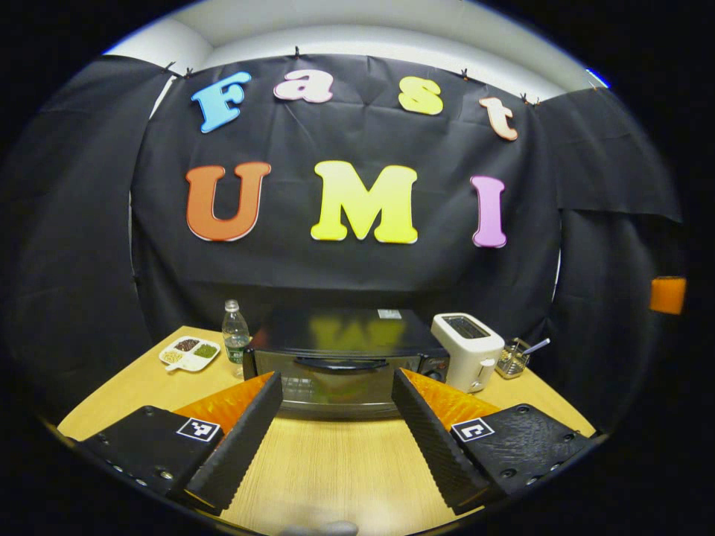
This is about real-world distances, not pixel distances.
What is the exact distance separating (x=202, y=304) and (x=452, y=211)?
35.35 inches

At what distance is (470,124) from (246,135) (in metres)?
0.807

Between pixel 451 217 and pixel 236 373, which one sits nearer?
pixel 236 373

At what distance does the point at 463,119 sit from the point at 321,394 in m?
1.051

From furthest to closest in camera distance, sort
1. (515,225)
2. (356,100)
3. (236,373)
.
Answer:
(515,225), (356,100), (236,373)

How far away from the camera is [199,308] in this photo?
26.03 inches

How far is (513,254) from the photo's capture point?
739mm

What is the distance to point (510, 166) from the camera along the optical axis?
0.679m

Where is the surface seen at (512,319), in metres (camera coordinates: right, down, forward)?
(0.620, 0.226, 0.782)

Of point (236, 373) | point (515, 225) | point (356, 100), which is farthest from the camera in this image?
point (515, 225)

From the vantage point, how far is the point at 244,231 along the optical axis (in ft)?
2.137

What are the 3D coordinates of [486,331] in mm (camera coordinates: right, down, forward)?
(279, 151, 439)

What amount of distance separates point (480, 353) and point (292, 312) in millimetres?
377

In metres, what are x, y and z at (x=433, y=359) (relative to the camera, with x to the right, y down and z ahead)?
(0.113, 0.150, 0.309)

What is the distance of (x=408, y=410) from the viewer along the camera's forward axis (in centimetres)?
10.6

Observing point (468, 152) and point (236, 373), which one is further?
point (468, 152)

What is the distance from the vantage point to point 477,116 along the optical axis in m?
0.664

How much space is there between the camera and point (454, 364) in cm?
41.0

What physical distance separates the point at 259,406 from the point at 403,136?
0.843 m

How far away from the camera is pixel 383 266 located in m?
0.714

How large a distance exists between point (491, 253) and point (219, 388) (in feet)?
3.000

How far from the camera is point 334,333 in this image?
36.3cm

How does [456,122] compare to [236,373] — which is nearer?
[236,373]
